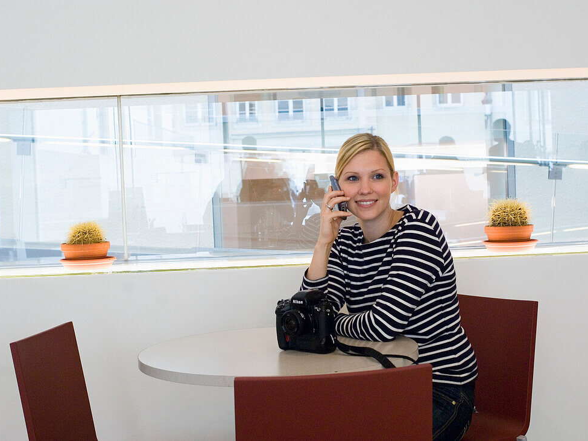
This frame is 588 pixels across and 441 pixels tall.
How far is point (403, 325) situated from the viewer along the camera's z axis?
1.87 metres

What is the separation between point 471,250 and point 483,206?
272mm

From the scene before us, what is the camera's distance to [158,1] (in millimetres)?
2967

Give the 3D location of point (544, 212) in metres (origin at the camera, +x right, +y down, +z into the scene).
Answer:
(1.45, -0.05, 3.32)

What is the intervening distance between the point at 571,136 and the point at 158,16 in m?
2.42

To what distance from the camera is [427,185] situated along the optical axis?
3311mm

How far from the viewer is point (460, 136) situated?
10.9 ft

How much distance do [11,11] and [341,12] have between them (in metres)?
1.72

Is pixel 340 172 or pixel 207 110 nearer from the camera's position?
pixel 340 172

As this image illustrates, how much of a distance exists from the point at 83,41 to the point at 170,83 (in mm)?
502

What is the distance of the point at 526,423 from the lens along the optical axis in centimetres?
211

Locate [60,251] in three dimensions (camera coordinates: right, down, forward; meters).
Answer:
(-1.35, 0.18, 3.29)

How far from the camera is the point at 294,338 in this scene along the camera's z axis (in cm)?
185

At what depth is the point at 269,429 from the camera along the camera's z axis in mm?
1141

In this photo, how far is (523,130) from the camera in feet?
10.9

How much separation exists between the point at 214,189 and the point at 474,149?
153 cm

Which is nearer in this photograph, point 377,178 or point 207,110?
point 377,178

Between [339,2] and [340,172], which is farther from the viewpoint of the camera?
[339,2]

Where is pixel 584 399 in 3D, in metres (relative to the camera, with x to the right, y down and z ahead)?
(1.54, 0.95, 3.04)

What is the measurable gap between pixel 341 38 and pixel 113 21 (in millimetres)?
1191

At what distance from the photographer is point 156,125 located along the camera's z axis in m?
3.28
